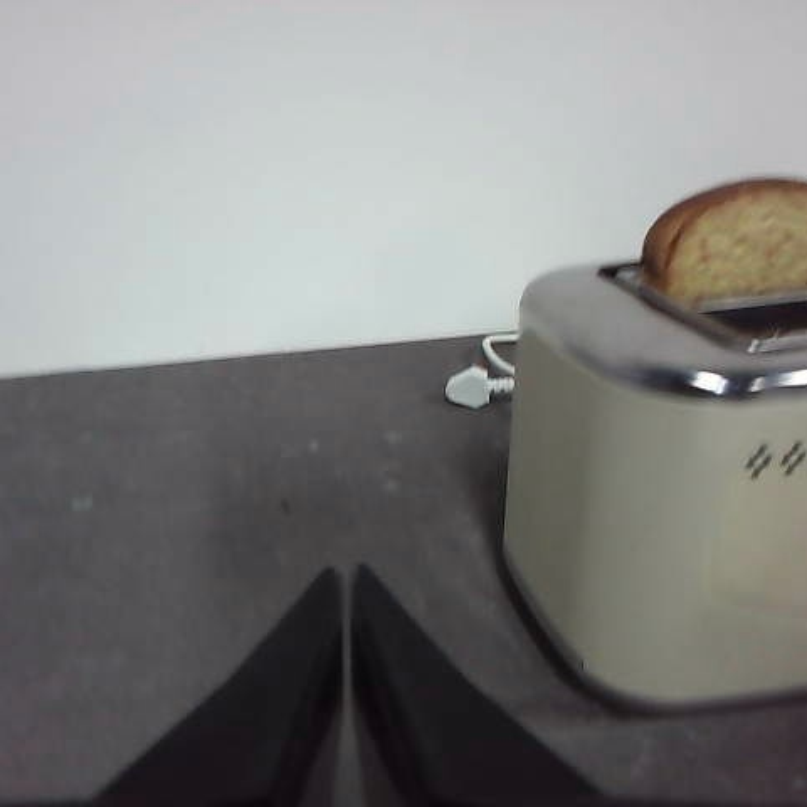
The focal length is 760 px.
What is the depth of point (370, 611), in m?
0.105
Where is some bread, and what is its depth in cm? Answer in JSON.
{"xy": [755, 236], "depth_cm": 36.1}
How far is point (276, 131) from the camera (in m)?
0.692
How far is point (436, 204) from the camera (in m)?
0.748
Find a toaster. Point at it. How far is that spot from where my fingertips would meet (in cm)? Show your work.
Where the fingertips would meet: pixel (353, 587), depth ≈ 12.3 cm
Toaster: pixel (688, 533), depth ≈ 30.0 cm
Ahead = object depth - fingertip depth = 30.0 - 12.3 = 17.7 cm
Right of the fingertips ≈ 13.3 cm
Down from the fingertips ≈ 2.1 cm
Distance = √(ahead² + right² + down²) = √(17.7² + 13.3² + 2.1²) = 22.2 cm
